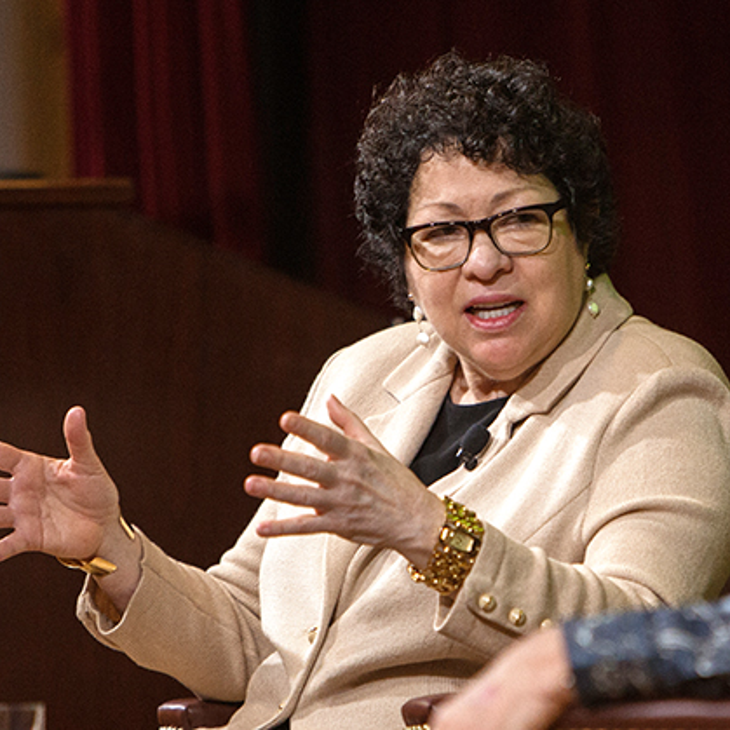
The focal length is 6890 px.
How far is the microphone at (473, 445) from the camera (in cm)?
509.5
